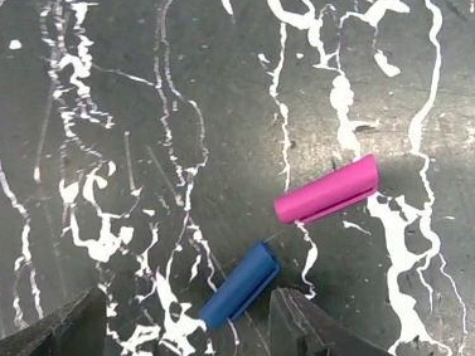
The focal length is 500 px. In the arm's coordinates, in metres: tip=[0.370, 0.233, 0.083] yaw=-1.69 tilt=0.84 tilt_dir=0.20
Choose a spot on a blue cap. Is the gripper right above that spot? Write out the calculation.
Blue cap: pixel (238, 286)
Going straight down, the gripper lands at: (236, 270)
Gap right in the picture ≈ 0.002 m
Gap up in the picture ≈ -0.006 m
Picture right, in the arm's axes = (cos(yaw), sin(yaw)) = (cos(-1.69), sin(-1.69)) = (-0.119, -0.993)
Picture up, in the arm's axes = (-sin(yaw), cos(yaw)) = (0.993, -0.119)
Move = gap right * picture right + gap up * picture up = 0.002 * (-0.119, -0.993) + (-0.006) * (0.993, -0.119) = (-0.006, -0.001) m
Goal = tip + move = (0.370, 0.233) + (-0.006, -0.001) = (0.364, 0.232) m
Distance to move = sqrt((-0.006)^2 + (-0.001)^2) = 0.006 m
Lined up (within 0.02 m)? 0.006 < 0.02, so yes
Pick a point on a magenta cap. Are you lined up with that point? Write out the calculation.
Magenta cap: pixel (326, 189)
Going straight down, the gripper lands at: (236, 270)
Gap right in the picture ≈ 0.036 m
Gap up in the picture ≈ 0.034 m
Picture right, in the arm's axes = (cos(yaw), sin(yaw)) = (cos(-1.69), sin(-1.69)) = (-0.119, -0.993)
Picture up, in the arm's axes = (-sin(yaw), cos(yaw)) = (0.993, -0.119)
Move = gap right * picture right + gap up * picture up = 0.036 * (-0.119, -0.993) + 0.034 * (0.993, -0.119) = (0.029, -0.040) m
Goal = tip + move = (0.370, 0.233) + (0.029, -0.040) = (0.399, 0.193) m
Distance to move = sqrt(0.029^2 + (-0.040)^2) = 0.049 m
Lined up (within 0.02 m)? 0.049 >= 0.02, so no
